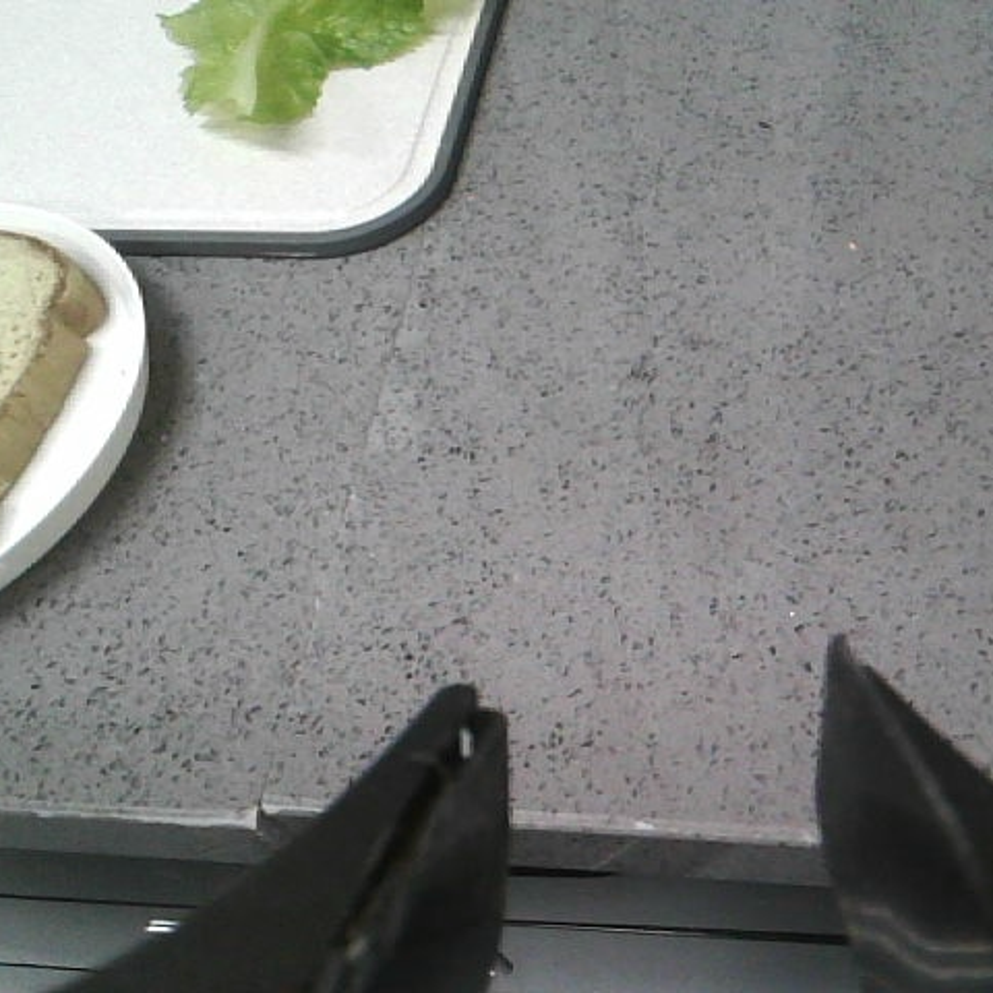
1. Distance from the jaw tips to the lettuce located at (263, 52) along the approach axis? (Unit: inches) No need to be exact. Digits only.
13
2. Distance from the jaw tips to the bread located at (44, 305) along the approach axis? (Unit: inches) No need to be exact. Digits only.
9
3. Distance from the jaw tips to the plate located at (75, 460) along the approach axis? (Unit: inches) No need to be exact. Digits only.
8
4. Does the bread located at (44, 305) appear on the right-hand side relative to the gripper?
no
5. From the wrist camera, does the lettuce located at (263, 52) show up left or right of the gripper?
left
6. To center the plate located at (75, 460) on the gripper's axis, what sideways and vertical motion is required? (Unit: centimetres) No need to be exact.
left: 18, down: 4
